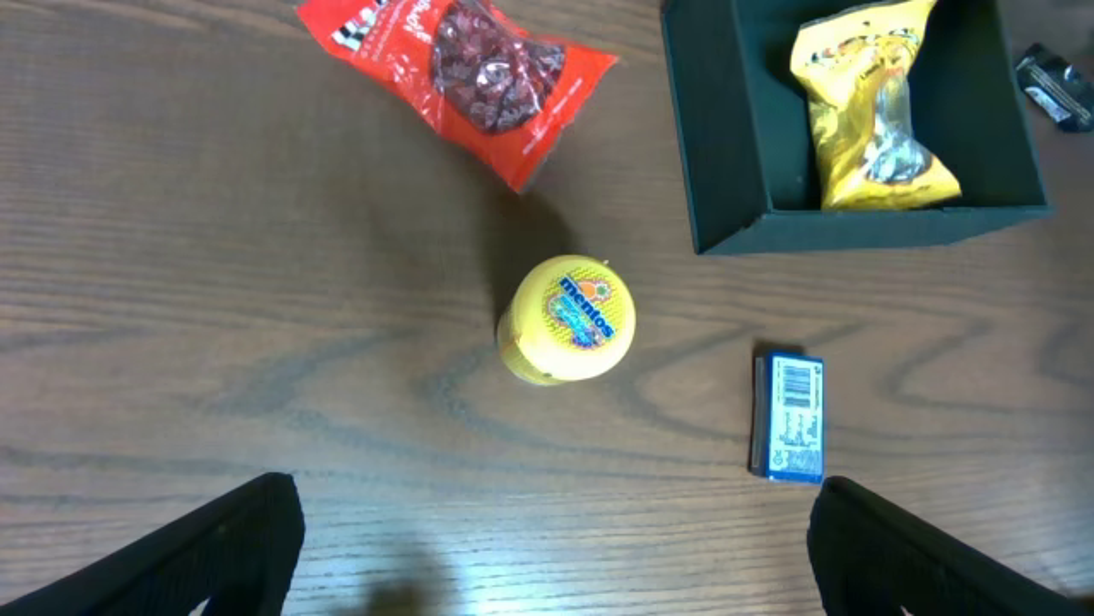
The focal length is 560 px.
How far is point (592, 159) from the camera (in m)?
0.36
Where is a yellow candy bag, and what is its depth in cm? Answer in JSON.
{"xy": [857, 48], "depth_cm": 36.0}
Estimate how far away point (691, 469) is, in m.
0.34
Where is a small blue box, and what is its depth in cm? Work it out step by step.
Pixel: (788, 402)
Opposite edges: (785, 480), (793, 355)
Span in the image = √((793 - 785)² + (480 - 355)²) = 125 px
Real span ≈ 7.4 cm
Depth = focal length × real span / span in the image = 560 × 7.4 / 125 = 33.2 cm
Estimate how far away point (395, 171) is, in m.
0.33
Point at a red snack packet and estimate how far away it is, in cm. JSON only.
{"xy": [496, 84], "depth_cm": 32.7}
